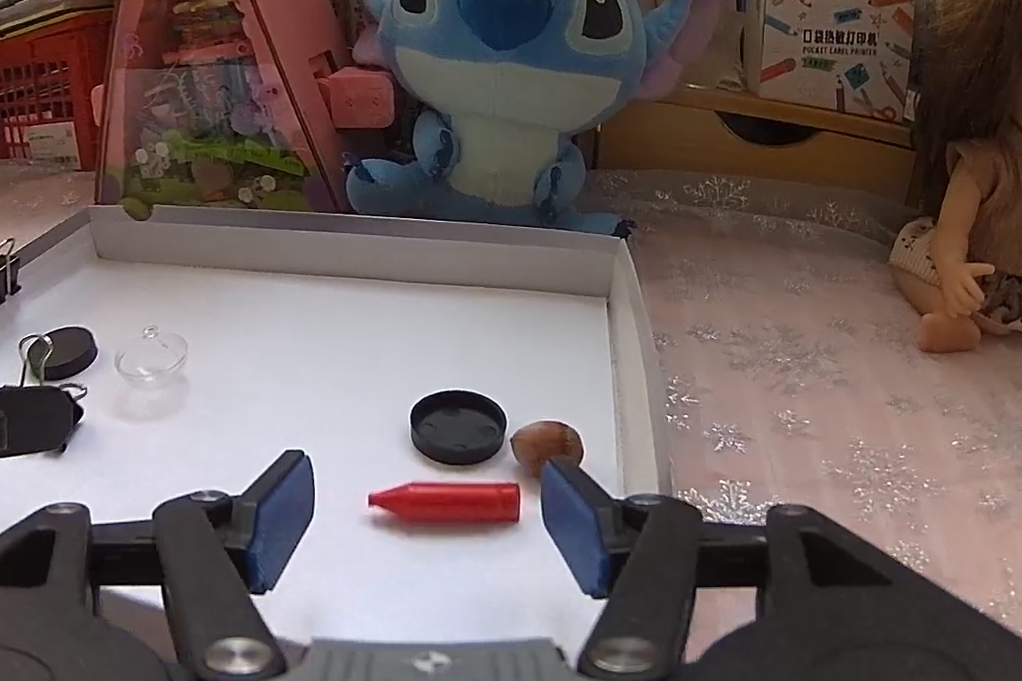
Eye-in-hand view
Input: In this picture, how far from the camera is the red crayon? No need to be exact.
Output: ~0.19 m.
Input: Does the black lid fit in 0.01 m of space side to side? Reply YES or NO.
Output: NO.
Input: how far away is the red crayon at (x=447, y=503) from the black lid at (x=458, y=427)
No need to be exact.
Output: ~0.04 m.
